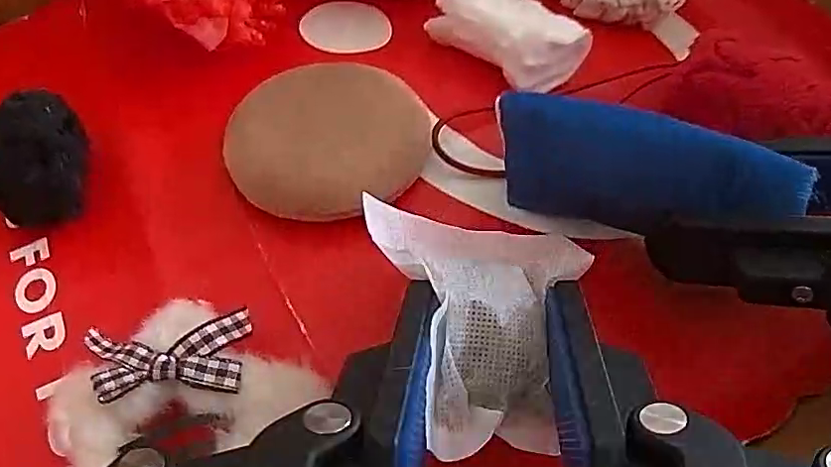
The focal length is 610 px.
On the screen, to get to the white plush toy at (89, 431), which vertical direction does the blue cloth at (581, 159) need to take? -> down
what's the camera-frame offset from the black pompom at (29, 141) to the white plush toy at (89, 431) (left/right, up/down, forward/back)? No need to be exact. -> right by 37 mm / down by 56 mm / back by 31 mm
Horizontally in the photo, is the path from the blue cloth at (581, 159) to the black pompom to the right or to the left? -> left
